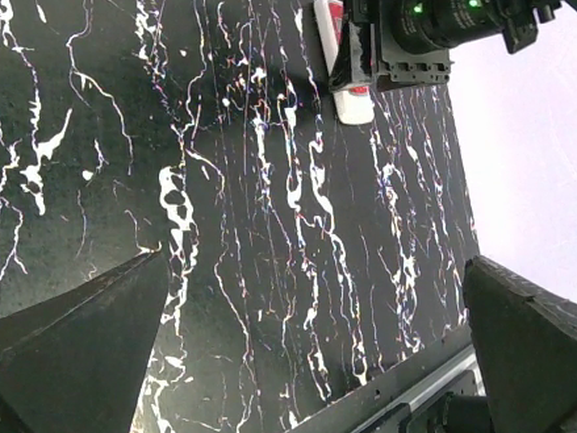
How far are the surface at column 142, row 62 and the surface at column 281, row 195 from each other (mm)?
~154mm
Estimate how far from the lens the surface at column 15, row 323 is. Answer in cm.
I'd say 9.4cm.
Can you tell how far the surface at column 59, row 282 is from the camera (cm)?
It's 28.1cm away.
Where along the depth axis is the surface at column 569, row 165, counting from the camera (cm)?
Depth: 75.3cm.
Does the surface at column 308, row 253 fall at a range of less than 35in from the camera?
yes
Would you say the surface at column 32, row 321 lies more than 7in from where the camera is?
no
